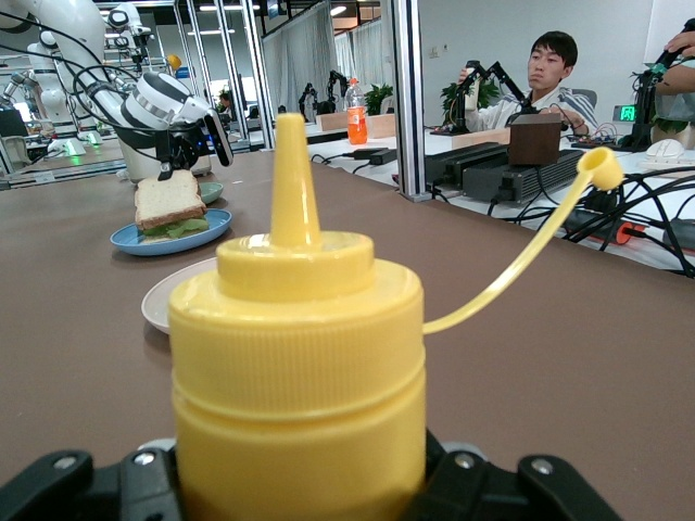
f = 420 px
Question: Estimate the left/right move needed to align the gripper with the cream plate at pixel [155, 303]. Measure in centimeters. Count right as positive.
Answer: -19.6

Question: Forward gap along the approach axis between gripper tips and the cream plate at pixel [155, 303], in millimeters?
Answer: 289

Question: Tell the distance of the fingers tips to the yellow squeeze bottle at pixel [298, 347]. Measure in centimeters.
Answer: 9.9

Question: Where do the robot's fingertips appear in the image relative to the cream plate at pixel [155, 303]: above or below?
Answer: below

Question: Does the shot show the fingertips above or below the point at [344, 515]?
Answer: above

